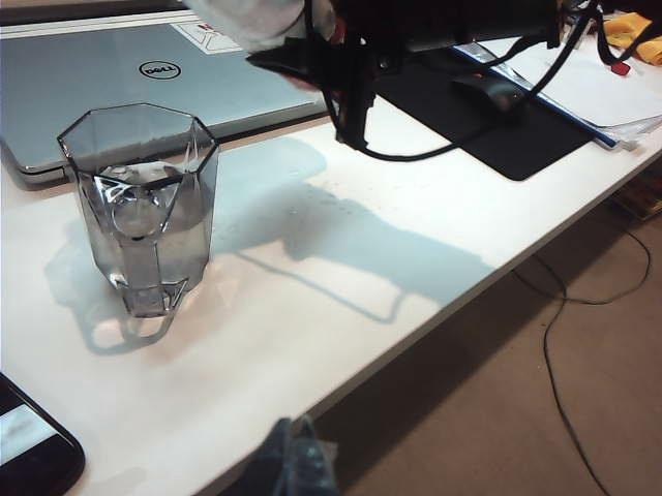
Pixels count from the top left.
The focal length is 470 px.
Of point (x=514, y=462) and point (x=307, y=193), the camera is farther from point (x=514, y=462).
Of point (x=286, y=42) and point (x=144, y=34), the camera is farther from point (x=144, y=34).
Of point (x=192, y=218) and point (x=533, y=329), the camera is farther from point (x=533, y=329).
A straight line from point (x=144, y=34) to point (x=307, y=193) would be 296 millimeters long.
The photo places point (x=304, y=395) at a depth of 280 millimeters.
